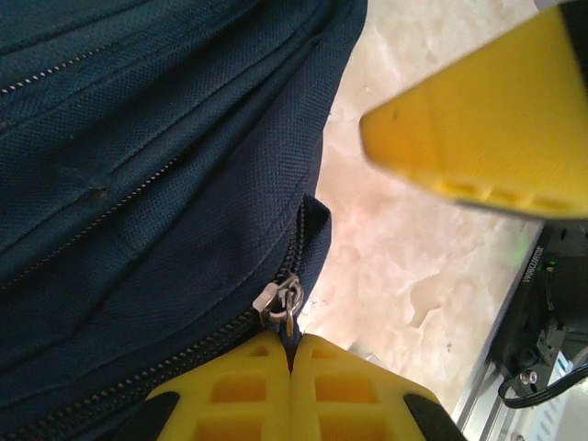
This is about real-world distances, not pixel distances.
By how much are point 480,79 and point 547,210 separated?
1.53 inches

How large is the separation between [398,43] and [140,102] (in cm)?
21.2

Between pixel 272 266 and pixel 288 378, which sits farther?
pixel 272 266

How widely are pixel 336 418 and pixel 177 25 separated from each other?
0.15 m

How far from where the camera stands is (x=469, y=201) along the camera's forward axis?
0.10 m

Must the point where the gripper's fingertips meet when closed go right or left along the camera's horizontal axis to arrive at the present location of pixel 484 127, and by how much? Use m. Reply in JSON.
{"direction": "right", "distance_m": 0.051}

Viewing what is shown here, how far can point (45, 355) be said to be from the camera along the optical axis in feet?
0.38

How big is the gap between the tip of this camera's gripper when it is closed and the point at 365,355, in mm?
139

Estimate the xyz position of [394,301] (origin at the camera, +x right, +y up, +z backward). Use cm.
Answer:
(7.1, -5.2, -24.0)

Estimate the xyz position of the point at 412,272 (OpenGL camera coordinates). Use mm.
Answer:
(87, -34, -251)

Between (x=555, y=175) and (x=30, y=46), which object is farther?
(x=30, y=46)

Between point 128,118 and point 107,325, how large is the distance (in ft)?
0.24

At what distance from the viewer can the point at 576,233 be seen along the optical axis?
0.36 meters

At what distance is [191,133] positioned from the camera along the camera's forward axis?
0.14 meters

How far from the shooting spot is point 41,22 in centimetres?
11.4

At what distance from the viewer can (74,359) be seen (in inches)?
4.51

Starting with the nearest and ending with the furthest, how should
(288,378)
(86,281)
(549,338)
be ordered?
(288,378) → (86,281) → (549,338)

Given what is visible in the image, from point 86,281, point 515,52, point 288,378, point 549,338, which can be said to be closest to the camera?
point 288,378

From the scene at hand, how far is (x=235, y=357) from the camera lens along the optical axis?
7.8 cm

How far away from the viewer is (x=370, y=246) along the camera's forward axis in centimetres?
23.4

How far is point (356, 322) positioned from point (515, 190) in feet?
0.49

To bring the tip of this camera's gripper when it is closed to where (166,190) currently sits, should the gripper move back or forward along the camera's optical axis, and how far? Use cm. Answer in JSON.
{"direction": "forward", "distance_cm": 3.8}

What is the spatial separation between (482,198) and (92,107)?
12.9 centimetres

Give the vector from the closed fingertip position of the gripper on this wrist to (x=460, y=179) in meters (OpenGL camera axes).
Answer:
(0.044, 0.046, -0.001)

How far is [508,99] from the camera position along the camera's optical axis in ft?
0.30

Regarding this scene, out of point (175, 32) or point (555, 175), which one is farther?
point (175, 32)

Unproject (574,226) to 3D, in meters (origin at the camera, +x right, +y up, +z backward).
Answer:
(0.284, -0.003, -0.354)
